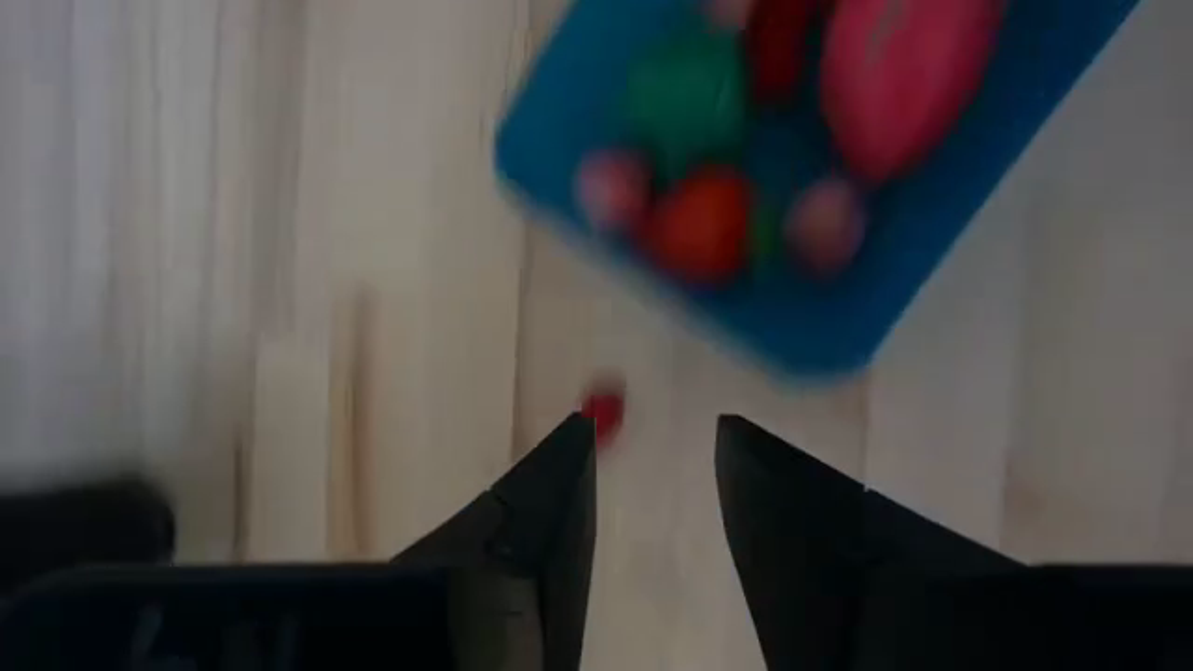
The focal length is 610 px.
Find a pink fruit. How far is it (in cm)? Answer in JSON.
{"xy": [826, 222], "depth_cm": 20.1}
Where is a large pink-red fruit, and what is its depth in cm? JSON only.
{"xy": [908, 47], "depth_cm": 17.3}
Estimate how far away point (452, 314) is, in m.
0.26
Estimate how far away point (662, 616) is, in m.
0.24
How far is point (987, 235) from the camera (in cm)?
20.9
